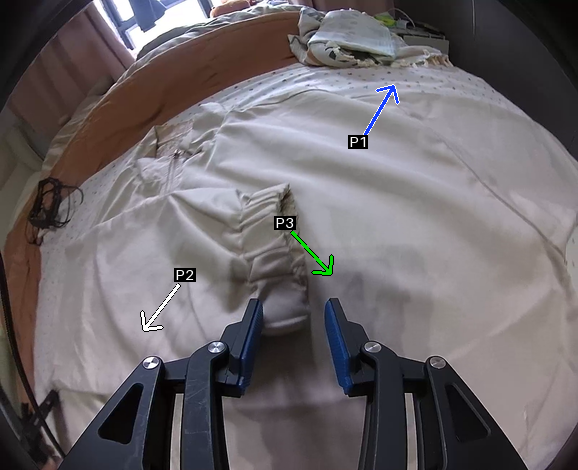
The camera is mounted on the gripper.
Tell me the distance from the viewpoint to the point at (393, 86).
roughly 245 mm
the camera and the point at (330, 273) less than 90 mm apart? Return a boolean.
false
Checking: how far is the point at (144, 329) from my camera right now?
roughly 156 mm
